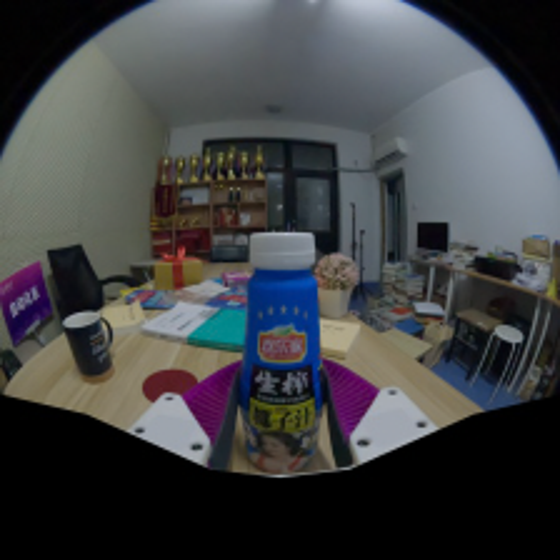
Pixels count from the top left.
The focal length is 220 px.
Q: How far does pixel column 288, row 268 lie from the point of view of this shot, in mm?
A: About 112 millimetres.
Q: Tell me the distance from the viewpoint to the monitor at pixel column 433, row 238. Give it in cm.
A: Estimated at 216.1 centimetres.
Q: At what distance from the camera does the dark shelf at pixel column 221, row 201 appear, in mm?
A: That's 3156 millimetres.
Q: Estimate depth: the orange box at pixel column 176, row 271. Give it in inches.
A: Somewhere near 31.2 inches.
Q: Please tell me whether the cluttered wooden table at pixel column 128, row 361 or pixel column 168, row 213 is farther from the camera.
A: Farther: pixel column 168, row 213
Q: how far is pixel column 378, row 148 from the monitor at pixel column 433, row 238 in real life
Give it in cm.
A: Roughly 204.1 centimetres.
